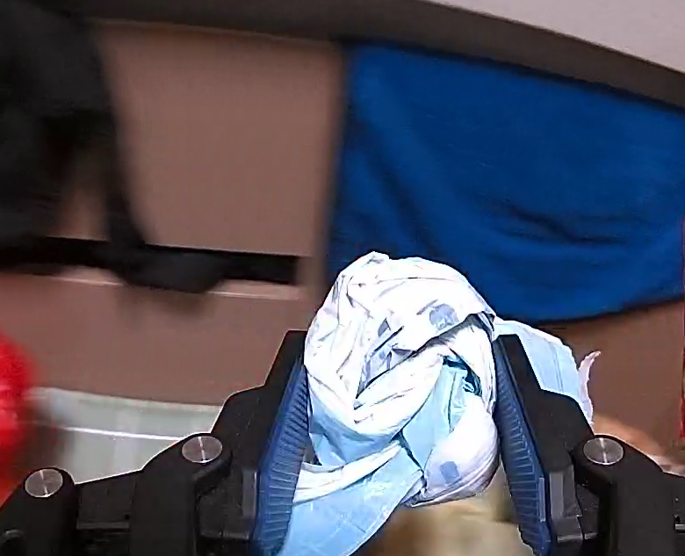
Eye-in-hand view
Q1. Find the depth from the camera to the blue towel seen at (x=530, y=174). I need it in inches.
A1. 12.0 inches

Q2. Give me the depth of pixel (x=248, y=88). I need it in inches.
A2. 10.4 inches

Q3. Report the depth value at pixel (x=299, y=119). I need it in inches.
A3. 10.9 inches

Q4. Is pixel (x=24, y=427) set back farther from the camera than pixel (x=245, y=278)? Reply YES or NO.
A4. NO

